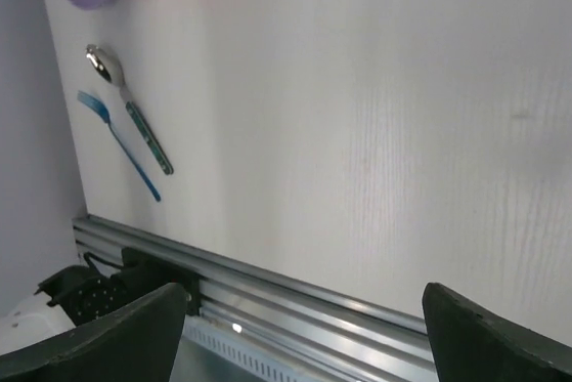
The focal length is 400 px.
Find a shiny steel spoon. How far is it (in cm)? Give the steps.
Location: (106, 66)
Edge pixels: (92, 44), (162, 148)
Size in the image = sqrt((162 - 92)^2 + (148 - 44)^2) = 125 px
Real size: about 17.3 cm
Depth = focal length * real size / size in the image = 400 * 17.3 / 125 = 55.4 cm
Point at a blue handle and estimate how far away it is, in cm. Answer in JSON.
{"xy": [141, 172], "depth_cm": 57.7}
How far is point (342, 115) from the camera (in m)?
0.34
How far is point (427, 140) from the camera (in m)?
0.30
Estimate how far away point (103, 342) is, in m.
0.09
